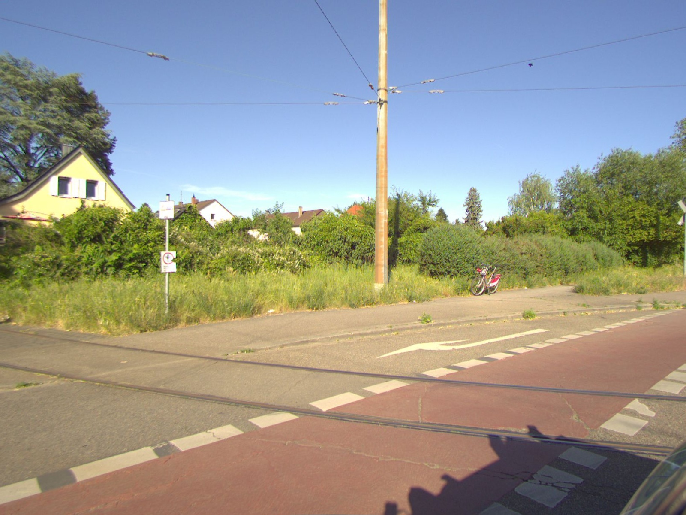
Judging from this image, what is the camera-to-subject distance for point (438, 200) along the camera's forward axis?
78.2 feet

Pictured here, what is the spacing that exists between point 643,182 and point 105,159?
50.1 metres

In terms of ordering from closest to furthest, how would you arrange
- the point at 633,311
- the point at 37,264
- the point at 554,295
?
the point at 37,264
the point at 633,311
the point at 554,295

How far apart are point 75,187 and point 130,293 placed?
2466 cm

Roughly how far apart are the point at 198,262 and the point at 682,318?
13984mm

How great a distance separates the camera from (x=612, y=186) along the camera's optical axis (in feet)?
122

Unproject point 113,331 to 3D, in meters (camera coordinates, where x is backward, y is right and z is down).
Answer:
(-7.93, -4.30, 1.34)

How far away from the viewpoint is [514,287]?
678 inches

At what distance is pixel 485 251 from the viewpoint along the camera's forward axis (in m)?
17.2

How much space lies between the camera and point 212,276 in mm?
13603

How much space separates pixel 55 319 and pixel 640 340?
37.5 ft

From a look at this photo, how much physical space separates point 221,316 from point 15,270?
21.6ft

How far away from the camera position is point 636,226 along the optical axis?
33430 millimetres

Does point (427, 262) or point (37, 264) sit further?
point (427, 262)

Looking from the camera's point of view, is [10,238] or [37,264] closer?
[37,264]

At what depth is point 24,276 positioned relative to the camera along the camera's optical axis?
10.9 metres

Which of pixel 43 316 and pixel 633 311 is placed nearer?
pixel 43 316

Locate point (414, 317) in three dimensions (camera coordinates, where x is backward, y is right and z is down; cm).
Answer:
(-999, 168, 135)

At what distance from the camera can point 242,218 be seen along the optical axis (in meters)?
21.6

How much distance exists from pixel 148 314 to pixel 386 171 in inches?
301

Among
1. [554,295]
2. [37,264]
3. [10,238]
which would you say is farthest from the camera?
[554,295]

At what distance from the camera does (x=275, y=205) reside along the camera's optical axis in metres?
20.4

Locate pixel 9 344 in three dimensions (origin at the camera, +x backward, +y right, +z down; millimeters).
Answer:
(-7189, -5693, 1426)
